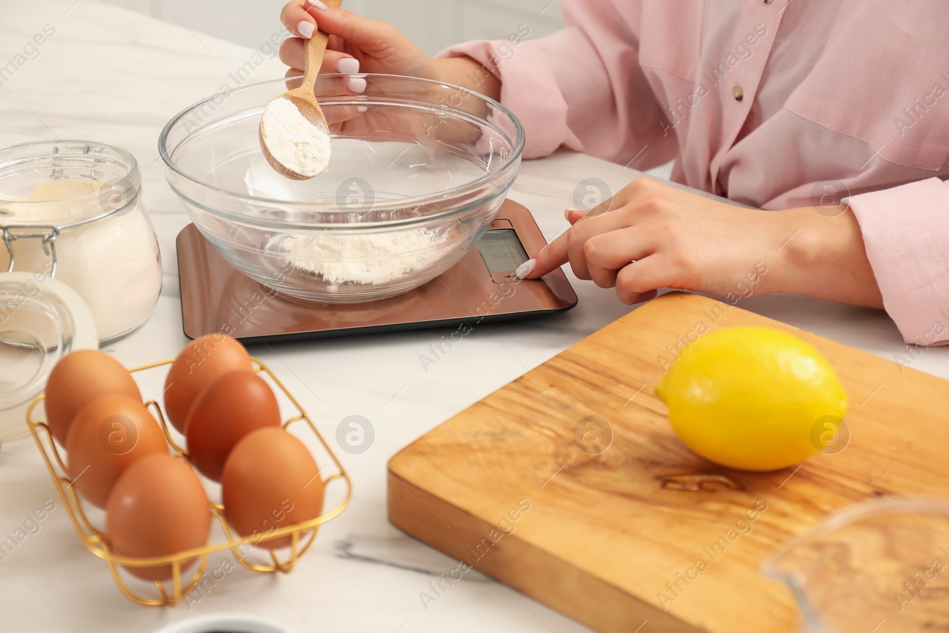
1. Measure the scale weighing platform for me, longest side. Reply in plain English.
At its longest, the scale weighing platform measures roughly 21.6 centimetres.
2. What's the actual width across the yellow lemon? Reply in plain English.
A grasp on the yellow lemon requires a jaw opening of about 6.4 centimetres.
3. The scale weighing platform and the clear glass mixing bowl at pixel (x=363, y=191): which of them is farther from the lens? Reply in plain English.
Of the pair the scale weighing platform and the clear glass mixing bowl at pixel (x=363, y=191), the one farther out is the clear glass mixing bowl.
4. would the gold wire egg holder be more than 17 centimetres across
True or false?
False.
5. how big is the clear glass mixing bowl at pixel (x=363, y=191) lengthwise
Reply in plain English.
The length of the clear glass mixing bowl at pixel (x=363, y=191) is about 20.7 centimetres.
